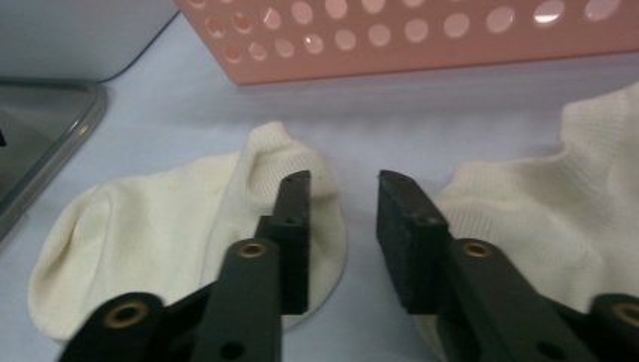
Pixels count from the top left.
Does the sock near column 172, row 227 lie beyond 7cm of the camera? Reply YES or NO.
YES

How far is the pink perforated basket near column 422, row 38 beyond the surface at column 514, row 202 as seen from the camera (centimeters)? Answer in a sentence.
The distance from the camera to the pink perforated basket near column 422, row 38 minus the distance to the surface at column 514, row 202 comes out to 2.9cm.

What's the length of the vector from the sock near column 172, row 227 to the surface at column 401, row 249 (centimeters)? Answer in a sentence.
The sock near column 172, row 227 and the surface at column 401, row 249 are 10.8cm apart.

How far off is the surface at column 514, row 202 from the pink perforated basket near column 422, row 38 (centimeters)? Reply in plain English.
Straight-line distance, the pink perforated basket near column 422, row 38 to the surface at column 514, row 202: 7.4cm.

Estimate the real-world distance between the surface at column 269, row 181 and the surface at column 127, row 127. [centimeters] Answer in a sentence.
The 3D distance between the surface at column 269, row 181 and the surface at column 127, row 127 comes to 13.9cm.

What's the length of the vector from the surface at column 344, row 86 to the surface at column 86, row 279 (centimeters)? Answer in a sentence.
The distance of the surface at column 344, row 86 from the surface at column 86, row 279 is about 14.4cm.

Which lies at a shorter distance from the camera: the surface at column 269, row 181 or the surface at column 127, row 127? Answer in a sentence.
Checking the surface at column 269, row 181 against the surface at column 127, row 127, the one with less depth is the surface at column 269, row 181.

